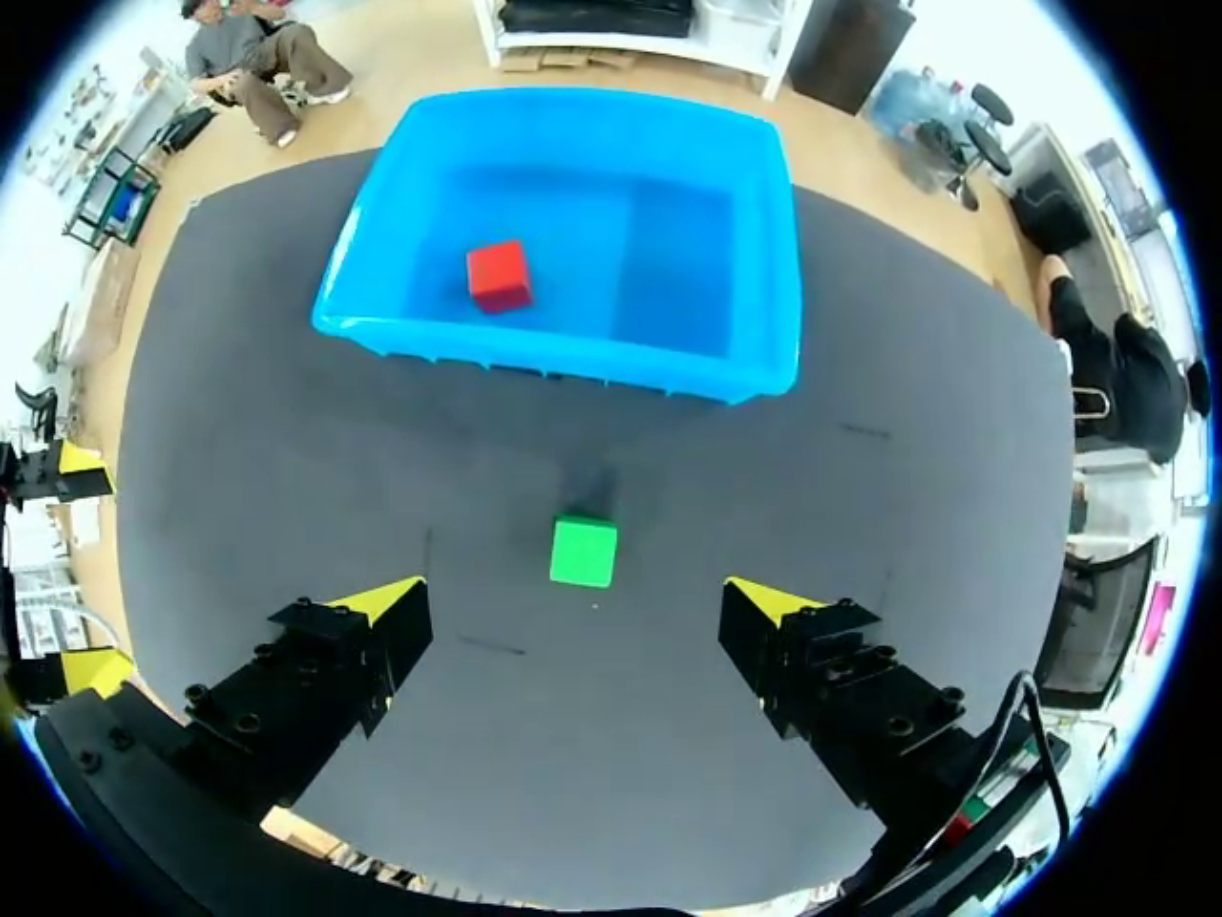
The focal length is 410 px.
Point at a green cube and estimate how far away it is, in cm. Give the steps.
Location: (583, 543)
Edges: (552, 548), (613, 555)
Size in pixels = √((613 − 552)² + (555 − 548)²) = 61 px
Real size ≈ 2.9 cm
Distance from the camera = focal length × real size ÷ size in pixels = 410 × 2.9 ÷ 61 = 19.5 cm
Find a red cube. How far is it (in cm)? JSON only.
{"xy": [499, 281], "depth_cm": 19.8}
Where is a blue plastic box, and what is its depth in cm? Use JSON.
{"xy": [646, 205], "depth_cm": 22.9}
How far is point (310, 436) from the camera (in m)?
0.23
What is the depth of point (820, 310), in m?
0.23
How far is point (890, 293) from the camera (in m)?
0.23
